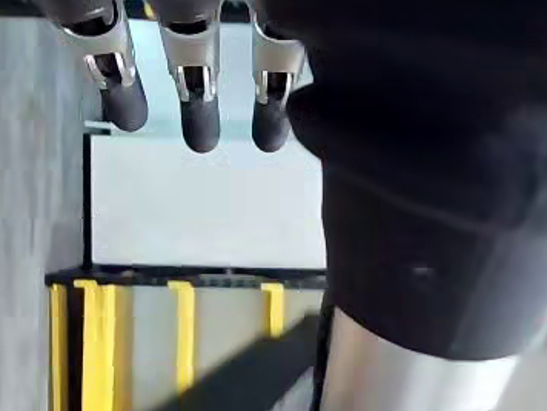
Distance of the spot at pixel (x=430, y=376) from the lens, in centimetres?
Approx. 7.4cm.
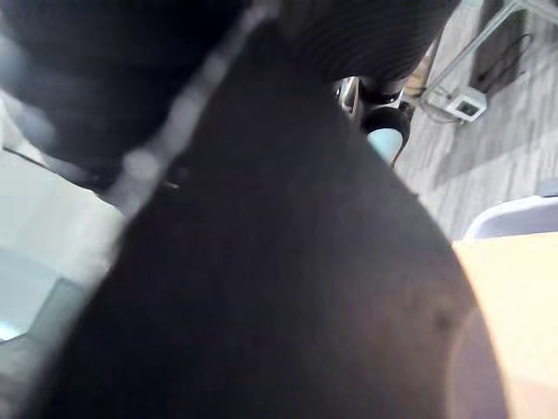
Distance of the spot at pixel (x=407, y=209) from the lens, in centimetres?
Approx. 7.8cm.
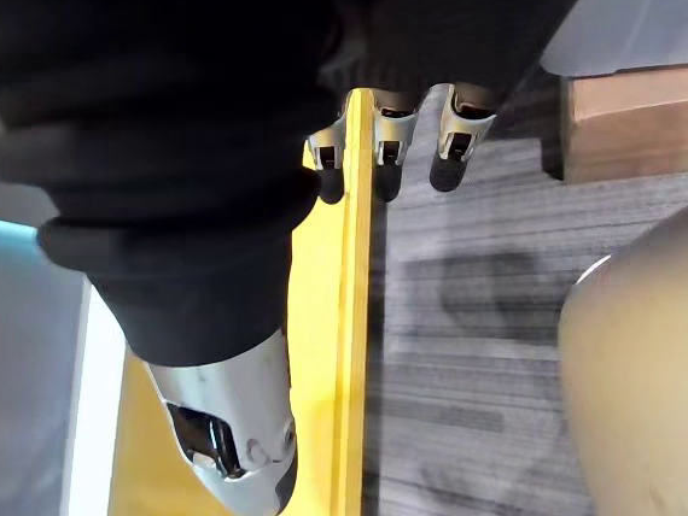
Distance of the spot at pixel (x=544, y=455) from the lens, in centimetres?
Approx. 51.7cm.
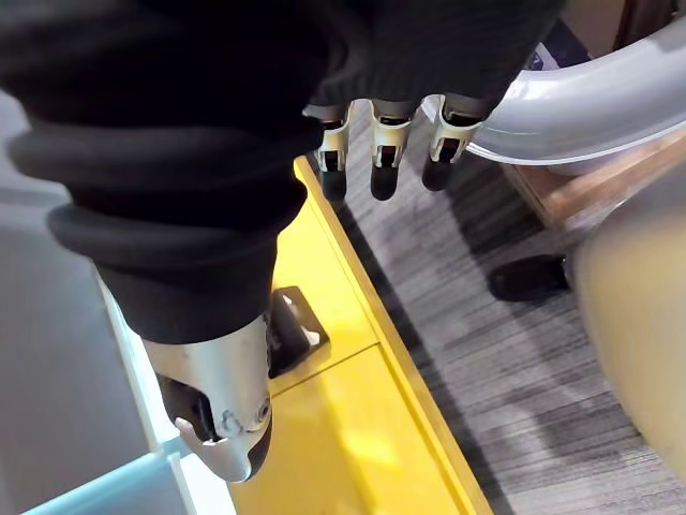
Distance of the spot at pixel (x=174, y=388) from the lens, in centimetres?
Approx. 6.8cm.
